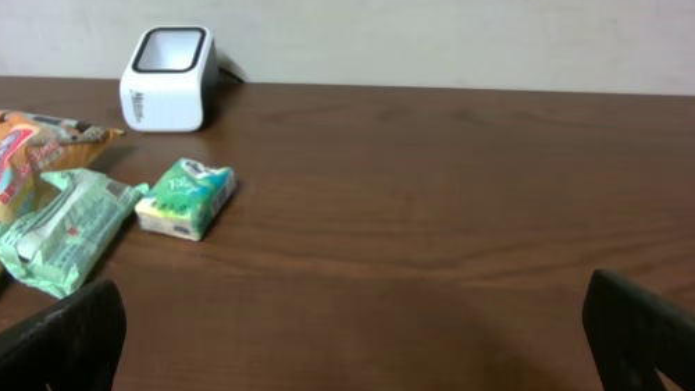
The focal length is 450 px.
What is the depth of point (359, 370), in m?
0.258
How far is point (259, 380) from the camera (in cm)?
25.3
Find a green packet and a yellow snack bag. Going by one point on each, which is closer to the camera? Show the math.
Green packet: at (49, 245), depth ≈ 30.0 cm
Yellow snack bag: at (31, 144), depth ≈ 36.3 cm
Depths: 30.0 < 36.3
Answer: green packet
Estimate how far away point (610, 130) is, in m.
0.498
